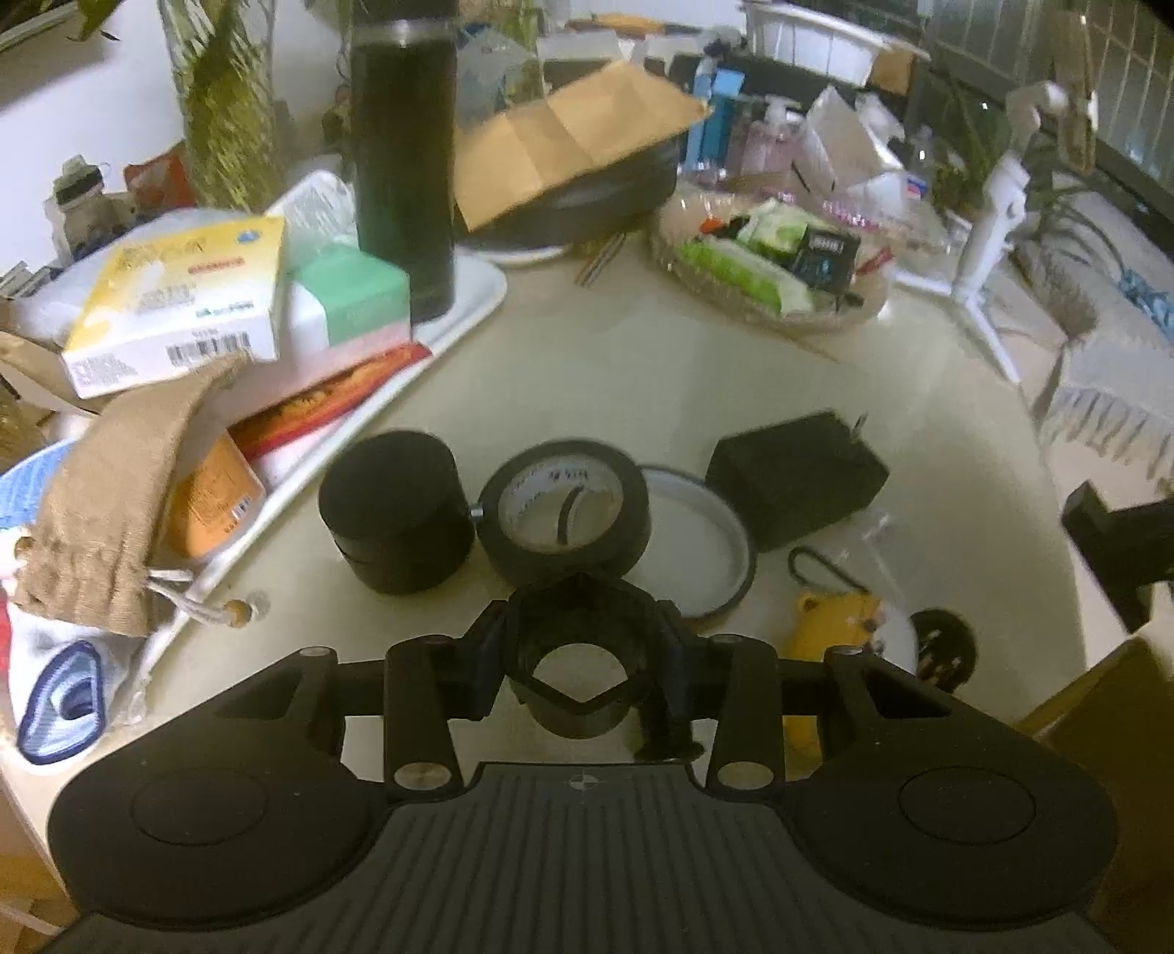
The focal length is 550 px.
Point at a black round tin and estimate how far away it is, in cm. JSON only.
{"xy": [397, 514], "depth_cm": 19.1}
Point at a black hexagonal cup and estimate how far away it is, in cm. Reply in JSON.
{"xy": [580, 665], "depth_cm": 20.4}
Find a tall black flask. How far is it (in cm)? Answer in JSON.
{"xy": [404, 169], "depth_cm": 26.7}
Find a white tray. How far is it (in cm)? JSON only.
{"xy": [470, 309], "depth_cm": 34.2}
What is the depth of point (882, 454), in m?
0.31
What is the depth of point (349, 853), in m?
0.04
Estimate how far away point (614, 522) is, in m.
0.22
